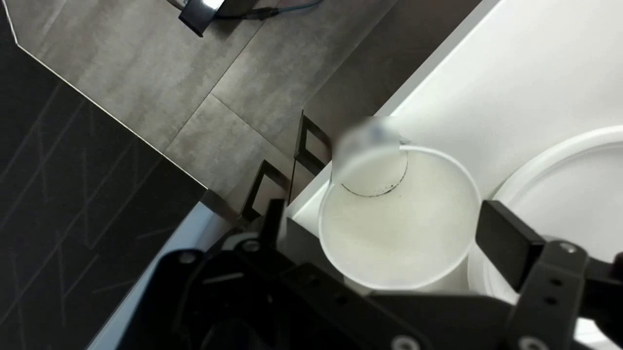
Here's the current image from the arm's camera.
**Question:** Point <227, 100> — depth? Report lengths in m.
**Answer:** 1.119

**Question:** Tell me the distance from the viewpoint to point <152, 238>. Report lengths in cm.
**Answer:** 128.0

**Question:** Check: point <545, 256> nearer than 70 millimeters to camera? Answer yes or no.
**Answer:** no

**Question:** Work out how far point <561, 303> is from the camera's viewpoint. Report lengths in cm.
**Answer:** 8.4

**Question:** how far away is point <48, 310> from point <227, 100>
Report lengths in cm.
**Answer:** 110.5

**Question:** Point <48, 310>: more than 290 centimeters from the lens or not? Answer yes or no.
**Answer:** no

